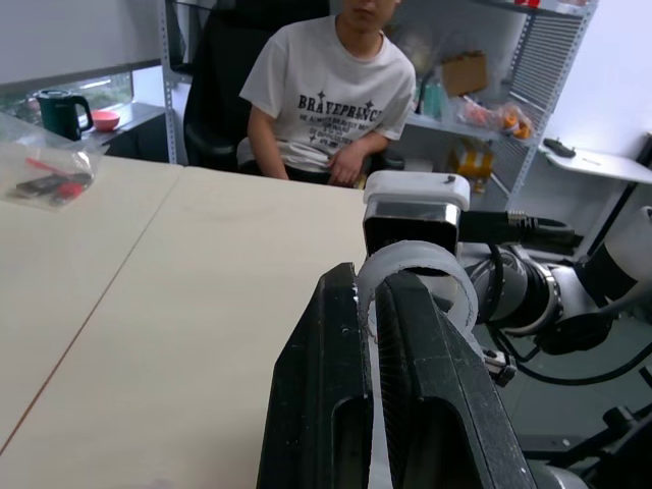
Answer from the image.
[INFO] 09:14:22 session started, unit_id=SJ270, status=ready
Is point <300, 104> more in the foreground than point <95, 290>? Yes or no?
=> No
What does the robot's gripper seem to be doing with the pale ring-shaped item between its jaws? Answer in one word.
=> Holding
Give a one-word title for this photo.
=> Workbench
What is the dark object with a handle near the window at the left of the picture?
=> It looks like a dark green kettle or jug.
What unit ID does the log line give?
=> The unit ID is SJ270.
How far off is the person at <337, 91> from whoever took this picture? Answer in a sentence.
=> From the viewpoint of this photo, the person at <337, 91> is 108.4 cm away.
